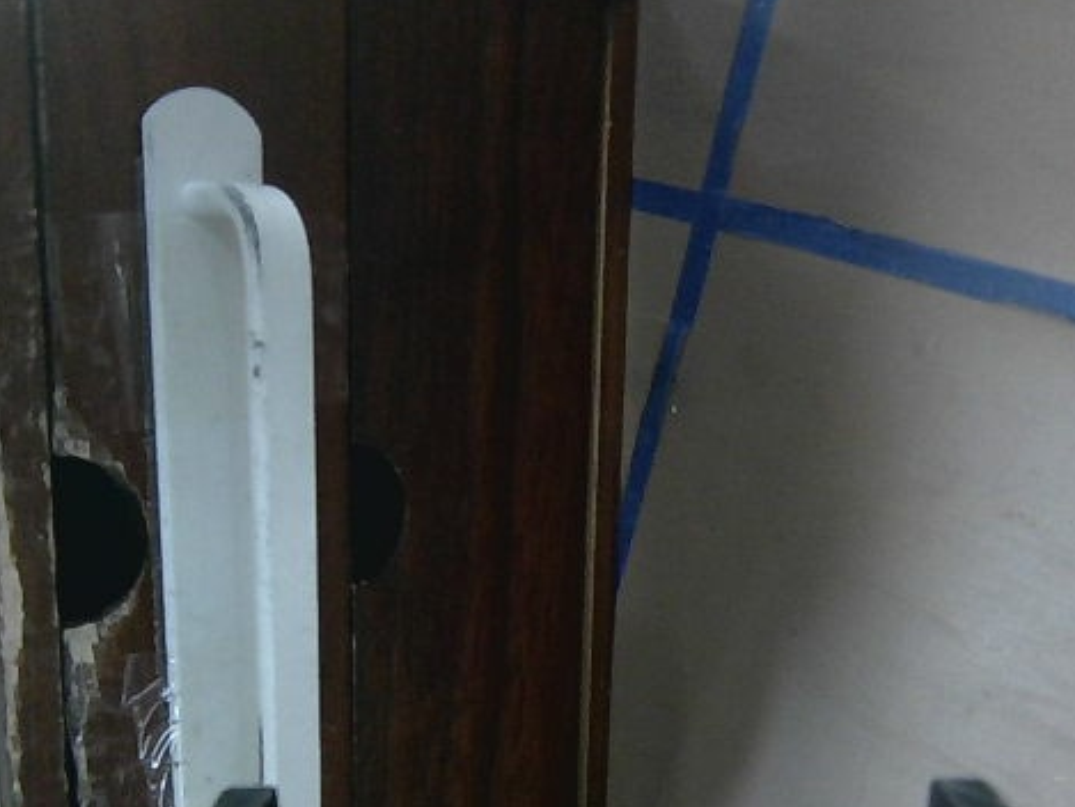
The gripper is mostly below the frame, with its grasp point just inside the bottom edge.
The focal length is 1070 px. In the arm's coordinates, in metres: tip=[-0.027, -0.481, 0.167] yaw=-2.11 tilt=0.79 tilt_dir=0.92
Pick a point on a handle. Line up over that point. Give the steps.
Handle: pixel (225, 234)
Spot straight below the gripper: (1047, 619)
Gap right in the picture ≈ -0.119 m
Gap up in the picture ≈ 0.095 m
Picture right, in the arm's axes = (cos(yaw), sin(yaw)) = (cos(-2.11), sin(-2.11)) = (-0.513, -0.858)
Picture up, in the arm's axes = (-sin(yaw), cos(yaw)) = (0.858, -0.513)
Move = gap right * picture right + gap up * picture up = -0.119 * (-0.513, -0.858) + 0.095 * (0.858, -0.513) = (0.143, 0.053) m
Goal = tip + move = (-0.027, -0.481) + (0.143, 0.053) = (0.116, -0.428) m
Distance to move = sqrt(0.143^2 + 0.053^2) = 0.153 m
Lined up already (within 0.02 m)? 0.153 >= 0.02, so no
